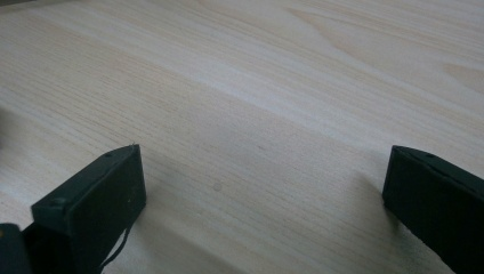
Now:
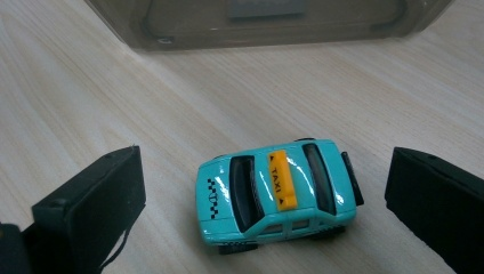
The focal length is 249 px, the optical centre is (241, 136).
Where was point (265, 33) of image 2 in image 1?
out of view
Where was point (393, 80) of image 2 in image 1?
[89, 28]
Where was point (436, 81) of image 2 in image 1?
[128, 23]
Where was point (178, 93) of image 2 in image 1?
out of view
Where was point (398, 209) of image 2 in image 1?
on the gripper
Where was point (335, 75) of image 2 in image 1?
[31, 33]
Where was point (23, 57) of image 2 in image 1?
out of view
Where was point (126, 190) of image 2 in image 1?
on the gripper
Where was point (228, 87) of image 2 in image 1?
out of view
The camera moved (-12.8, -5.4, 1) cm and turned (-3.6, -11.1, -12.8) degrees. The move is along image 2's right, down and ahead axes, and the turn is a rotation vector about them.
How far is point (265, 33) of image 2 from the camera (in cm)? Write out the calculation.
Same point in image 1: out of view, so can't triangulate
Depth by eye ≈ 15.9 cm
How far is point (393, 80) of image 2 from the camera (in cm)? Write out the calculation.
Same point in image 1: (89, 28)
Lens distortion: small
With the camera's turn undone = (89, 28) rotated by (3.6, 11.1, 12.8) degrees = (172, -6)
Parallax in x = 172 - 393 = -221 px
Pixels from centre = 172 - 241 = -69 px
Depth = (focal length × move right - pixels from centre × move ahead) / parallax = (249 × (-12.8) - (-69) × 1) / (-221) = (-3187.2 - (-69)) / (-221) = -3118.2 / (-221) = 14.1 cm
